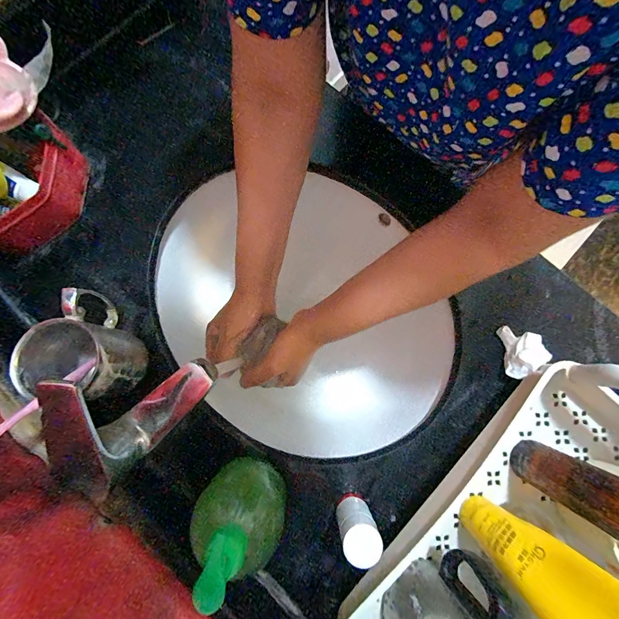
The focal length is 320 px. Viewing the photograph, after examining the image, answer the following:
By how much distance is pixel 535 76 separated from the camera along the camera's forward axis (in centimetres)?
18.8

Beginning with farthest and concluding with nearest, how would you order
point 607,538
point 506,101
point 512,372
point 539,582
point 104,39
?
point 104,39
point 512,372
point 607,538
point 539,582
point 506,101

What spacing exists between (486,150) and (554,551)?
1.041ft

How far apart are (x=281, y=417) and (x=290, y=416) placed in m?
0.015

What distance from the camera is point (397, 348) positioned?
0.493 meters

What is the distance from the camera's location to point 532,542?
26.2 centimetres

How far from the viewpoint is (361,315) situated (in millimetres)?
360

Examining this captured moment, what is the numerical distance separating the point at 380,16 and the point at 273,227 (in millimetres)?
206

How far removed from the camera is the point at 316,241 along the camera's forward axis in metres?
0.566

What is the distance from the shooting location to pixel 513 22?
0.184m

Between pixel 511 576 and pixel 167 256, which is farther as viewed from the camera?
pixel 167 256

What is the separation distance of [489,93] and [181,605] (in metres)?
0.387

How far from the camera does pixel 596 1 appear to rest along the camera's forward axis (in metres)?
0.150

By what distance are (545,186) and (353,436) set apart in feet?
1.226

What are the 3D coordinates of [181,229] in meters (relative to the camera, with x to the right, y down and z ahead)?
(-0.188, -0.118, 0.478)

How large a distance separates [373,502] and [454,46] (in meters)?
0.417

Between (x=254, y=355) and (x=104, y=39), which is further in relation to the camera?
(x=104, y=39)

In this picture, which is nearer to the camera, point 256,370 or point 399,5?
point 399,5

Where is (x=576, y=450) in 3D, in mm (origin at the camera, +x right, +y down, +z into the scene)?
(282, 149, 343)

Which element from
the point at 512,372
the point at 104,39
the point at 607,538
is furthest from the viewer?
the point at 104,39

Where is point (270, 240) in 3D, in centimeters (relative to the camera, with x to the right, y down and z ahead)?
(-4.6, -8.0, 37.9)

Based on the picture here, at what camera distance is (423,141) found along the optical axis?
30.8cm

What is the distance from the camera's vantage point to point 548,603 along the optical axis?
0.230 meters
